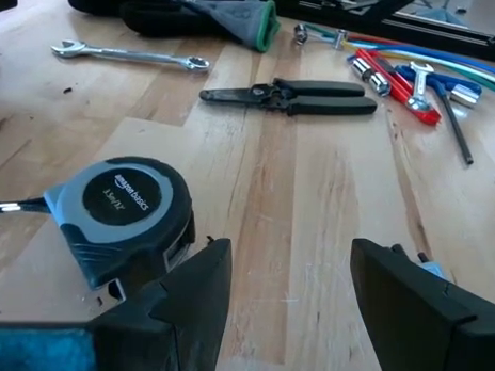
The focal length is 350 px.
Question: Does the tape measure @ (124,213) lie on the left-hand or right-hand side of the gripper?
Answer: Left.

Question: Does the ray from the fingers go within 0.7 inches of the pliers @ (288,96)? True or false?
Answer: False.

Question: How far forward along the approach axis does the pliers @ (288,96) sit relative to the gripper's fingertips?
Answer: 8.7 inches.

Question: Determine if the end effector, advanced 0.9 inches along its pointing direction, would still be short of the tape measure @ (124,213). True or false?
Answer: True.

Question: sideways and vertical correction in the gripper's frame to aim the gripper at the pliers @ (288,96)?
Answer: Right 0.4 inches, then up 1.3 inches.

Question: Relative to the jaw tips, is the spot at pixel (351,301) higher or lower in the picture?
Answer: Lower.

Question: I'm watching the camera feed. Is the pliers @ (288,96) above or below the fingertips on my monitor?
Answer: Above.

